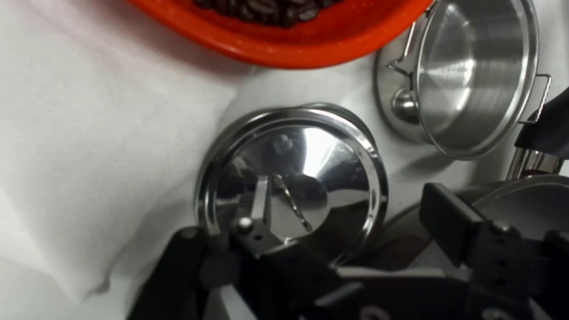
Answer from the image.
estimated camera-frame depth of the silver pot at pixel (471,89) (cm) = 22.0
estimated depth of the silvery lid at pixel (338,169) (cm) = 17.0
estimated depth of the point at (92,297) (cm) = 14.5
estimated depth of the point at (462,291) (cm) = 8.8
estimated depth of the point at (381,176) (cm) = 18.0
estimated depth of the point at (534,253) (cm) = 11.3
